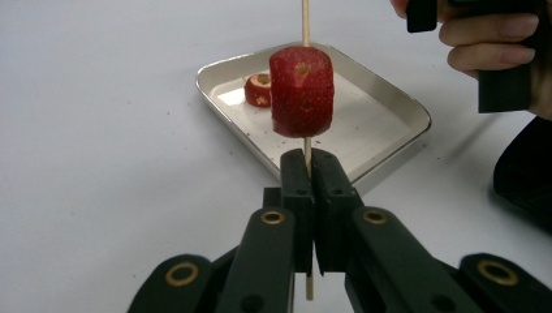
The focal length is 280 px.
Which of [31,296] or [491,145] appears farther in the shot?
[491,145]

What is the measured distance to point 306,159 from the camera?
93 millimetres

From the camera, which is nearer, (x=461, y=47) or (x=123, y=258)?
(x=123, y=258)

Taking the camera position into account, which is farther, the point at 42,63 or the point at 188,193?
the point at 42,63

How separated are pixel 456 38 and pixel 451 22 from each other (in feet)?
0.040

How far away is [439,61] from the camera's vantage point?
344 mm

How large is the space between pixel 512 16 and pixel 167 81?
0.770ft

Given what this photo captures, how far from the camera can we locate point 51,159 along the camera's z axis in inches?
6.72

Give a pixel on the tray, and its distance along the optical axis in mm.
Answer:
[402, 111], 246 mm

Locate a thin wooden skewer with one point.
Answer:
(303, 25)

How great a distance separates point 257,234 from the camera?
63mm

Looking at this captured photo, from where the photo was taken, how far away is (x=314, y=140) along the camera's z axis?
0.211 metres

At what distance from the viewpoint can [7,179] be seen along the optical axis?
0.159 m

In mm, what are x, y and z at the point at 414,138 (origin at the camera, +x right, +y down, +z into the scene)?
(100, -13, 204)

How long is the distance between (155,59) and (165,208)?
162mm

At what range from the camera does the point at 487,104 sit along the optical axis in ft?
0.552

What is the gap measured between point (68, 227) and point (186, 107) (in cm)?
11.3

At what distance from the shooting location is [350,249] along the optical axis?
7.1 cm

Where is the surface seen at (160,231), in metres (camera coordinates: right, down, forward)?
(-0.062, 0.040, 0.150)
